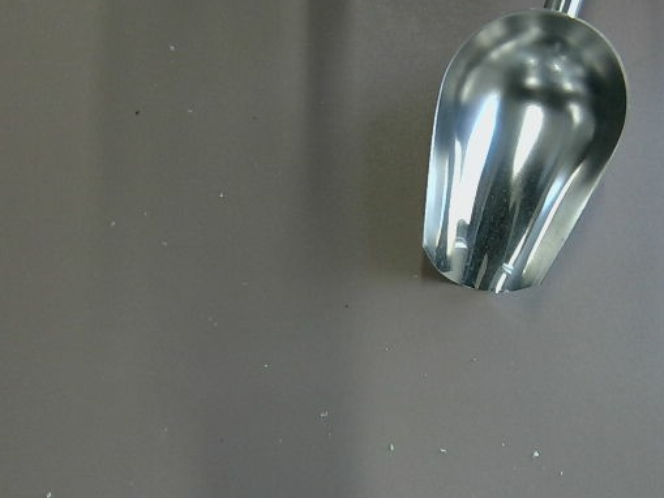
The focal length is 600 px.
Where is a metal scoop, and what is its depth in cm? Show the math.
Pixel: (531, 103)
Edges: (435, 115), (618, 138)
Span in the image = sqrt((618 - 435)^2 + (138 - 115)^2) = 184 px
Actual span ≈ 9.5 cm
Distance from the camera = focal length * actual span / span in the image = 600 * 9.5 / 184 = 31.0 cm
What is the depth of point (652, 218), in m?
0.343
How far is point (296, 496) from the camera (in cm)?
33.8
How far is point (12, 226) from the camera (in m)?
0.348
